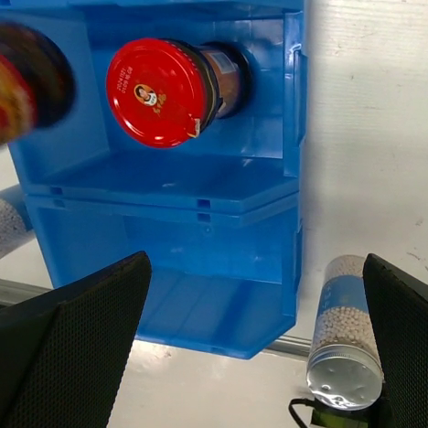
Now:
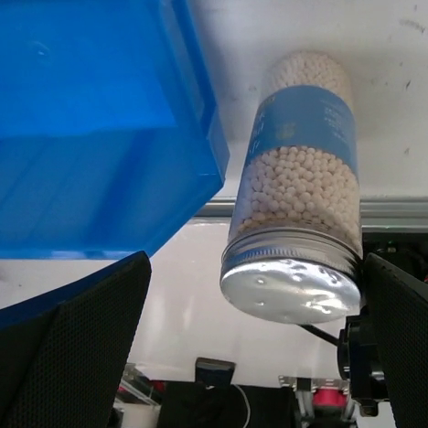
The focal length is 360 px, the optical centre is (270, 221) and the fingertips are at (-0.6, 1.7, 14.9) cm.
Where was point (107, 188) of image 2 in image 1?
[224, 312]
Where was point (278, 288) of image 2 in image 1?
[337, 376]
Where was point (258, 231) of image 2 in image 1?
[330, 345]
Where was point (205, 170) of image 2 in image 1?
[288, 312]
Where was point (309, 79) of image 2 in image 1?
[355, 272]
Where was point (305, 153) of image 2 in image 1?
[354, 311]
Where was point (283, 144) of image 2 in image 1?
[343, 305]
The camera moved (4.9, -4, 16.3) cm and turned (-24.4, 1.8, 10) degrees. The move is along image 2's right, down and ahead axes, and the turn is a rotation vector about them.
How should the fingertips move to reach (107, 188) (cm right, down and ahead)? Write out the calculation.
In image 1: (224, 312)
Lens distortion: small
Corrected for the turn = (224, 312) rotated by (24.4, -1.8, -10) degrees = (216, 165)
Shift in x = 216 - 107 = 109 px
Pixels from centre = 216 - 270 = -54 px
Depth = (focal length * move right - pixels from centre * move ahead) / shift = (360 * 4.9 - (-54) * 16.3) / 109 = (1764 - (-880.2)) / 109 = 2644.2 / 109 = 24.3 cm
Right of the camera = (x - centre x) * depth / focal length = (107 - 270) * 24.3 / 360 = -11.0 cm
Down from the camera = (y - centre y) * depth / focal length = (188 - 221) * 24.3 / 360 = -2.2 cm
Offset = (right, down, depth) - fingertips = (-11.0, -2.2, 24.3) - (-0.6, 1.7, 14.9) = (-10.4, -3.9, 9.4) cm
Is that point where the fingertips would close? no
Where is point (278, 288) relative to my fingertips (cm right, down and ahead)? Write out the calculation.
In image 1: (337, 376)
Lens distortion: small
Corrected for the turn = (337, 376) rotated by (24.4, -1.8, -10) degrees = (332, 203)
Shift in y = 203 - 288 = -85 px
Pixels from centre = 203 - 221 = -18 px
Depth = (focal length * move down - pixels from centre * move ahead) / shift = (360 * (-4) - (-18) * 16.3) / (-85) = (-1440 - (-293.4)) / (-85) = -1146.6 / (-85) = 13.5 cm
Right of the camera = (x - centre x) * depth / focal length = (278 - 270) * 13.5 / 360 = 0.3 cm
Down from the camera = (y - centre y) * depth / focal length = (288 - 221) * 13.5 / 360 = 2.5 cm
Offset = (right, down, depth) - fingertips = (0.3, 2.5, 13.5) - (-0.6, 1.7, 14.9) = (0.9, 0.8, -1.4) cm
Is that point where the fingertips would close? yes
